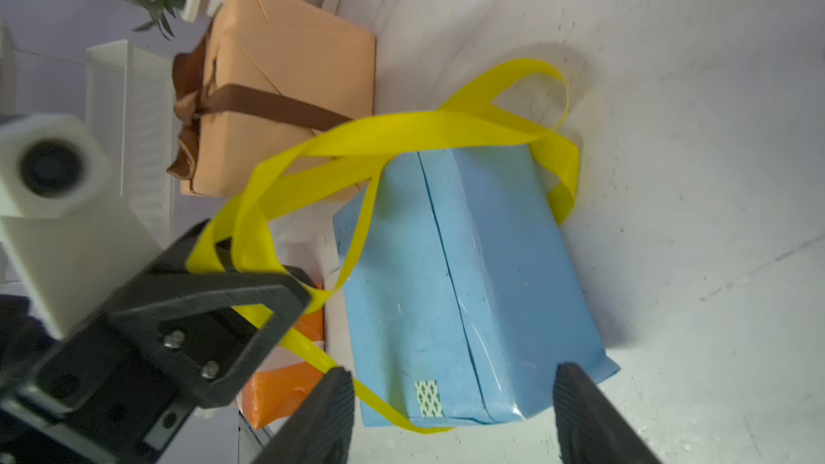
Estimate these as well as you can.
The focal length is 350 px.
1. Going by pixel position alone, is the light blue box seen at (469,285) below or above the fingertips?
Above.
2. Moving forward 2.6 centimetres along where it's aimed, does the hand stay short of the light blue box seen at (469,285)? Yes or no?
Yes.
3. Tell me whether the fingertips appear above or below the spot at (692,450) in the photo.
Above.
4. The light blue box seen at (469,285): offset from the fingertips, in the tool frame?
Right by 0.8 centimetres; down by 2.1 centimetres; forward by 6.1 centimetres.
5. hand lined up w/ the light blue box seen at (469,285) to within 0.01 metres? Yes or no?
No.
